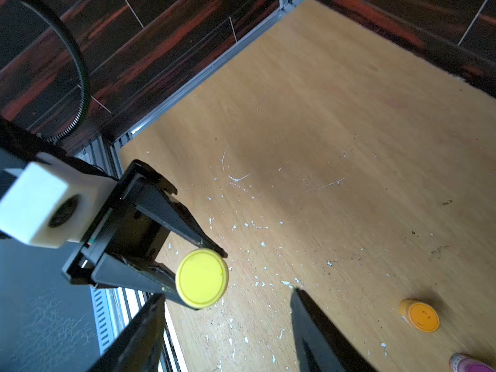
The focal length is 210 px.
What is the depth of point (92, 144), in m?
0.694
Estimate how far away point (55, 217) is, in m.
0.098
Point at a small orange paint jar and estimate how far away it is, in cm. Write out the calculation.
Pixel: (418, 314)
Edge pixels: (413, 327), (424, 303)
Size in pixels = √((424 − 413)² + (327 − 303)²) = 26 px
Real size ≈ 3.3 cm
Distance from the camera = focal length × real size / size in pixels = 210 × 3.3 / 26 = 26.7 cm
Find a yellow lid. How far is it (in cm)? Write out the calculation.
Pixel: (201, 274)
Edge pixels: (183, 259), (220, 297)
Size in pixels = √((220 − 183)² + (297 − 259)²) = 53 px
Real size ≈ 3.2 cm
Distance from the camera = focal length × real size / size in pixels = 210 × 3.2 / 53 = 12.7 cm
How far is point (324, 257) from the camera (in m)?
0.363
